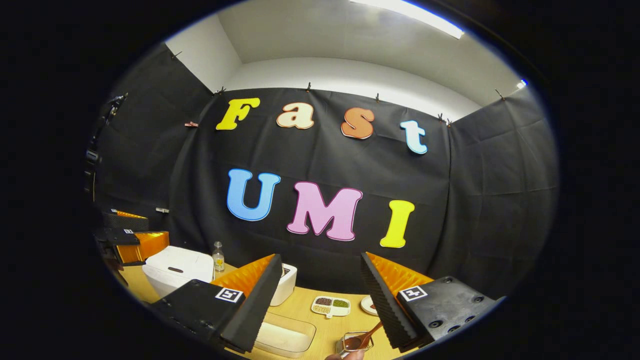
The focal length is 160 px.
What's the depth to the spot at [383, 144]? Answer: Looks like 0.880 metres.
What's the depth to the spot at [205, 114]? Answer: Looks like 0.836 metres.
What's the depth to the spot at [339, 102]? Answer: Looks like 0.942 metres.
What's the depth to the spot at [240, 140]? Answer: Looks like 0.852 metres.
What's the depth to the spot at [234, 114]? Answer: Looks like 0.865 metres.
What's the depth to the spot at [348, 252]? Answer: Looks like 0.759 metres.
